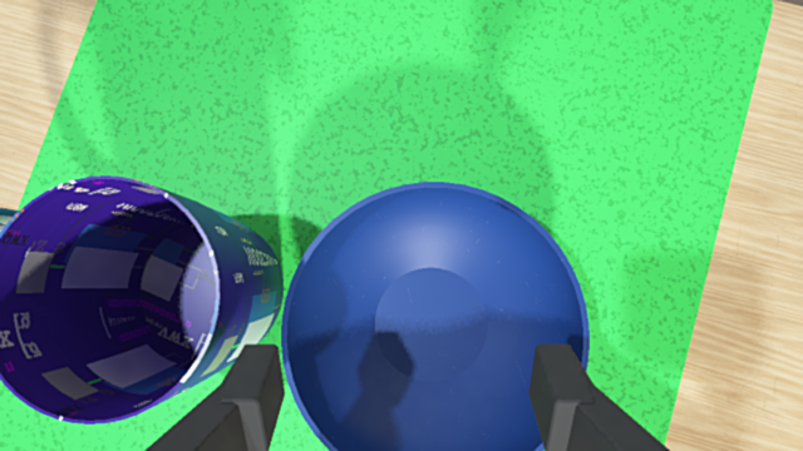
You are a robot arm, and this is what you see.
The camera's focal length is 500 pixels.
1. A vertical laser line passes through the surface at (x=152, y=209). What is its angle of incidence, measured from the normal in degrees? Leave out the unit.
87
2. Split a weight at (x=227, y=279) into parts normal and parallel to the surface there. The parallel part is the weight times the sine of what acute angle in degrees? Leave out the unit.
90
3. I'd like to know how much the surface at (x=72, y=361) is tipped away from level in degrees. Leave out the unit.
89
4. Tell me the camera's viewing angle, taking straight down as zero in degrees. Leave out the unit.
6
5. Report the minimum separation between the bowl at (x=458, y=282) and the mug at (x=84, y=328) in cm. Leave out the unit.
0.8
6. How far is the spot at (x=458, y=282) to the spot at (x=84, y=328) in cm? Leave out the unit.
16.2
